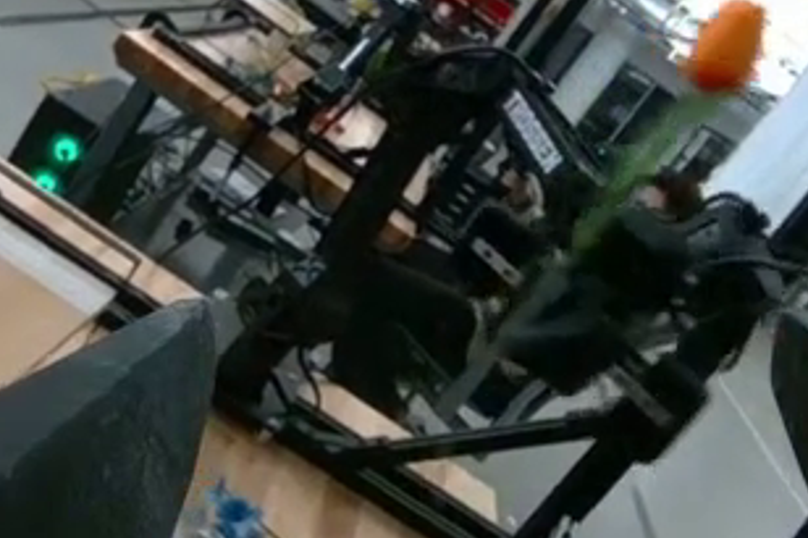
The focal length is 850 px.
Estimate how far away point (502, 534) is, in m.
0.95
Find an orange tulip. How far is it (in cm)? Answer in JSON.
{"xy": [720, 66], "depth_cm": 38.1}
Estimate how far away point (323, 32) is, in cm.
239.4
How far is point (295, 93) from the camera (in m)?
2.08
